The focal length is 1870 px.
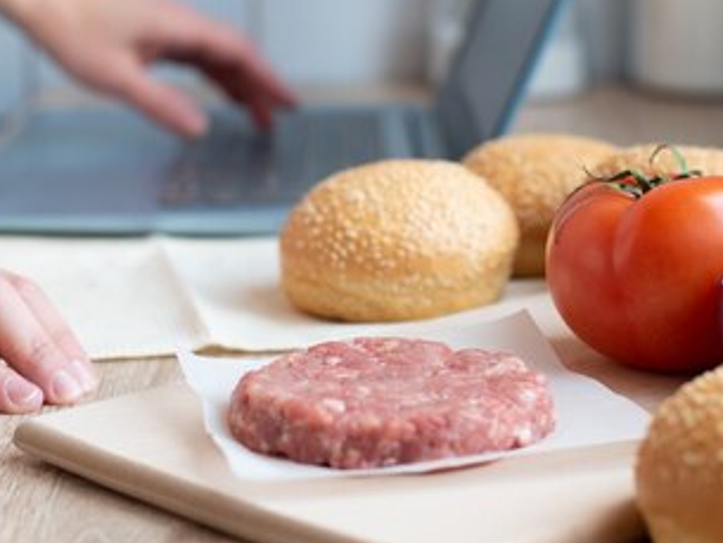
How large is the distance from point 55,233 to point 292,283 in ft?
0.96

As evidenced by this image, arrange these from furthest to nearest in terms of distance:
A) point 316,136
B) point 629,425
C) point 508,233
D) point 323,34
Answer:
point 323,34 > point 316,136 > point 508,233 > point 629,425

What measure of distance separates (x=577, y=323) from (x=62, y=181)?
0.64 metres

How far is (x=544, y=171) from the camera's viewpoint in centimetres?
106

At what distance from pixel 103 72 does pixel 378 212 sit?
2.21ft

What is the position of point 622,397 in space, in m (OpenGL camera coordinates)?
(0.11, -0.05, -0.81)

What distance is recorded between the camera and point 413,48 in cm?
202

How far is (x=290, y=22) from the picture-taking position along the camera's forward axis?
2.01m

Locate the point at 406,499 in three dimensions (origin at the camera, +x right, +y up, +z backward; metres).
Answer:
(0.02, -0.08, -0.70)

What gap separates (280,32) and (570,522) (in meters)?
1.39

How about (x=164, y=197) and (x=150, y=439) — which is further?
(x=164, y=197)

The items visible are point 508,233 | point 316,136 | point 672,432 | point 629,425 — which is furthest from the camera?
point 316,136

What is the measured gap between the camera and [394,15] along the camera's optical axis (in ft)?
6.61

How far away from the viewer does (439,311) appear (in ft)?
3.23

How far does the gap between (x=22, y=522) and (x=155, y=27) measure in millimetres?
945

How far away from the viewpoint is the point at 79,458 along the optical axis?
77cm

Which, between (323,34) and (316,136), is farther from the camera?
(323,34)

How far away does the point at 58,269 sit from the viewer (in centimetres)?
114

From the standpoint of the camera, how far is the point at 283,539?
0.69m

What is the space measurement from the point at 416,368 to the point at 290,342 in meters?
0.17

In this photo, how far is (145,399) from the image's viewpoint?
0.83 m

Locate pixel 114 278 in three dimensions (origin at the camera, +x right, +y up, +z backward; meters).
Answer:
(-0.15, 0.00, -1.11)
